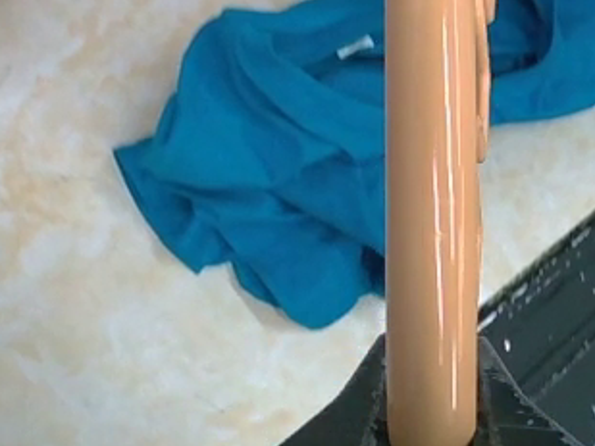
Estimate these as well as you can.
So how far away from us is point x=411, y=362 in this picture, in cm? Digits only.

9.1

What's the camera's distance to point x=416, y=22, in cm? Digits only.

9.6

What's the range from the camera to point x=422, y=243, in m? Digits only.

0.092

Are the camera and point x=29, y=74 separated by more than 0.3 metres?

Yes

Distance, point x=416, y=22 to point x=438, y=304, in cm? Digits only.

3.6

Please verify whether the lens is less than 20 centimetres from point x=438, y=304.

Yes

